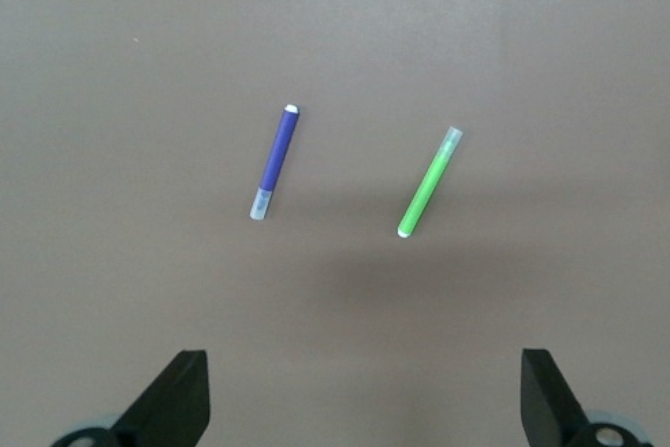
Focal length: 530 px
with the gripper stationary, does the purple-blue pen at <274, 163> need to move left to line up with it? Answer yes or no. No.
Consider the green pen at <430, 183>. Is the purple-blue pen at <274, 163> to its right or its left in the image? Left.
robot gripper, reach the purple-blue pen at <274, 163>: which vertical image direction? Up.
